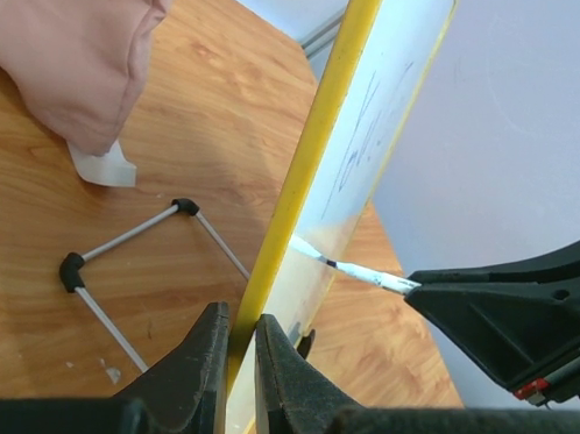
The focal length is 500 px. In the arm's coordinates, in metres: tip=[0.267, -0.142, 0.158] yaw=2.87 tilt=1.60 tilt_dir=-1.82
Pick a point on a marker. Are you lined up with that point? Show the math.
Marker: pixel (384, 280)
Going straight down, the gripper lands at: (241, 320)
Error right in the image ≈ 0.142 m
Error up in the image ≈ 0.110 m
Image right, in the arm's axes = (cos(yaw), sin(yaw)) = (cos(2.87), sin(2.87)) = (-0.963, 0.268)
Image up, in the arm's axes = (-sin(yaw), cos(yaw)) = (-0.268, -0.963)
Move = error right × image right + error up × image up = 0.142 × (-0.963, 0.268) + 0.110 × (-0.268, -0.963) = (-0.166, -0.068) m
New position = tip + move = (0.267, -0.142) + (-0.166, -0.068) = (0.101, -0.210) m
Length of the move = √((-0.166)² + (-0.068)²) = 0.179 m
Lined up (within 0.02 m)? 0.179 ≥ 0.02, so no
